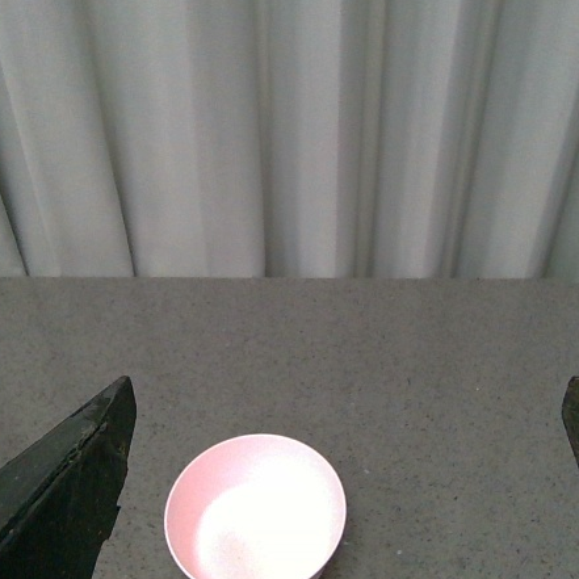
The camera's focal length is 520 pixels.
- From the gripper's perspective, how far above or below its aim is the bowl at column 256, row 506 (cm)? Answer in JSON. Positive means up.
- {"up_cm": -28.5}
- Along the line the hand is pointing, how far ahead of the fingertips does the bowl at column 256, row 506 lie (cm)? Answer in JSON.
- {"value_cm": 18.0}
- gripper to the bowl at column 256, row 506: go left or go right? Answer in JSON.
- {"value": "left"}
